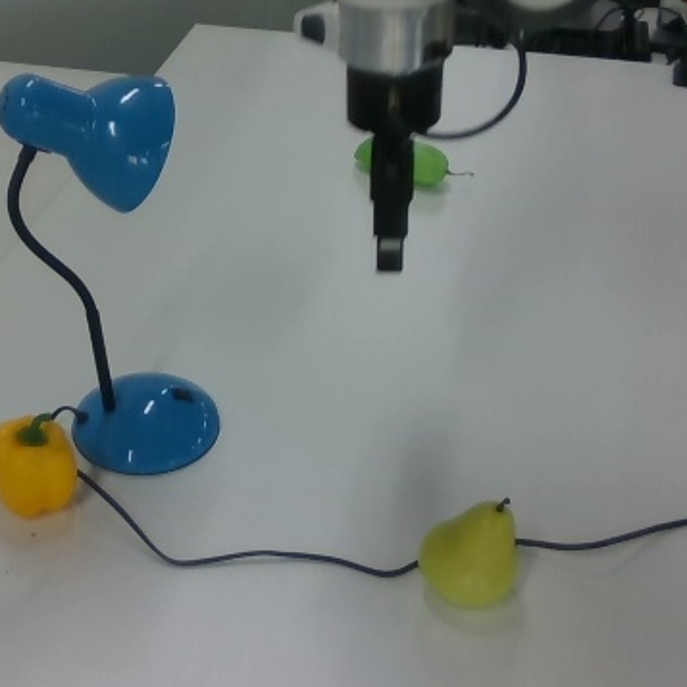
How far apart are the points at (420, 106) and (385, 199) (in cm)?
7.5
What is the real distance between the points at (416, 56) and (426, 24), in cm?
2.5
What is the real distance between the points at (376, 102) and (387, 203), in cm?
7.7
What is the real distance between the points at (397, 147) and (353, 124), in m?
0.041
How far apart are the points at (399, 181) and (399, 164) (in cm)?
2.7
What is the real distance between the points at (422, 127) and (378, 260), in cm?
11.5
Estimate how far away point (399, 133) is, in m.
0.906
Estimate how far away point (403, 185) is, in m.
0.896
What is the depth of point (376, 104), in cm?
89.9
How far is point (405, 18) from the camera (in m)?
0.850
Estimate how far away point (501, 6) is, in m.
0.764
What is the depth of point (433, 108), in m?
0.907
